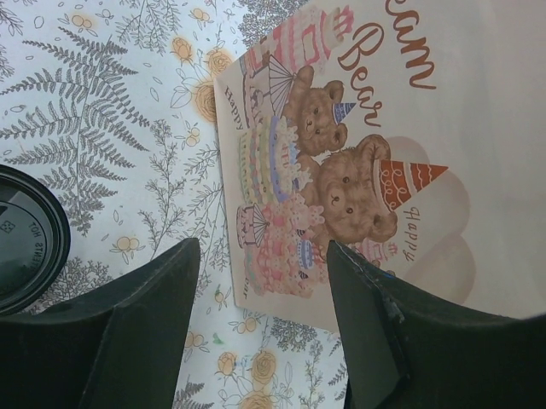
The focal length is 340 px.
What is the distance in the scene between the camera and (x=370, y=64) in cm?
17.5

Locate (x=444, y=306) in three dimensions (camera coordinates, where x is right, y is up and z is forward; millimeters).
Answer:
(41, -23, 77)

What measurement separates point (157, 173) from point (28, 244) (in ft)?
0.344

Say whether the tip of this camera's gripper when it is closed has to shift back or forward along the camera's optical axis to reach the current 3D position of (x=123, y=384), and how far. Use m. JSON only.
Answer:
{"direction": "back", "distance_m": 0.077}

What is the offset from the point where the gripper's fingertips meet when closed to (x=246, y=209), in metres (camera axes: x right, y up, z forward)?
(-0.015, 0.017, 0.129)

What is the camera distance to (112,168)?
0.852 ft

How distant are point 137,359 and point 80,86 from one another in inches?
9.61

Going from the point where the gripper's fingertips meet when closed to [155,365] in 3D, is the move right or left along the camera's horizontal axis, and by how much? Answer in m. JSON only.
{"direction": "left", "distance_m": 0.030}

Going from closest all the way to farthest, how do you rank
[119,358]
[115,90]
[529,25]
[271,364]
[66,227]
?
1. [119,358]
2. [529,25]
3. [66,227]
4. [115,90]
5. [271,364]

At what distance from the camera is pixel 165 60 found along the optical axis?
0.967 feet

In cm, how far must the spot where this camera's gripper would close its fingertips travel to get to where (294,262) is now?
8.3

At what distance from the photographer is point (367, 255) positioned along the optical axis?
0.176 meters

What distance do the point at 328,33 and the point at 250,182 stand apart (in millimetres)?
122

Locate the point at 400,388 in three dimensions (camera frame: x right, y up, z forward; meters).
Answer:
(0.029, -0.039, 0.072)

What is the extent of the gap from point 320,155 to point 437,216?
0.081 m

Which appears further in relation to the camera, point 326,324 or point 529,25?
point 326,324

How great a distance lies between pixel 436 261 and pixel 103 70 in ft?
0.891

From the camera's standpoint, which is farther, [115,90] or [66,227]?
[115,90]

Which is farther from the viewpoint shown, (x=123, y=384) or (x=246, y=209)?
(x=246, y=209)

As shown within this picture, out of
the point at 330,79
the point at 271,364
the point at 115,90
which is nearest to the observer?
the point at 330,79

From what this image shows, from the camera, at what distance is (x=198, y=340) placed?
0.920 ft

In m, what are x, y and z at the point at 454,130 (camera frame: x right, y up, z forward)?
(0.081, 0.033, 0.143)

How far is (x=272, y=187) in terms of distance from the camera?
24.6 centimetres

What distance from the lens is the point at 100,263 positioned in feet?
0.810

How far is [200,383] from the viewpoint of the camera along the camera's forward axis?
277 millimetres

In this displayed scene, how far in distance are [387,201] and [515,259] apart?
0.194 feet

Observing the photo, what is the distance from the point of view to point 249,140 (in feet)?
0.883
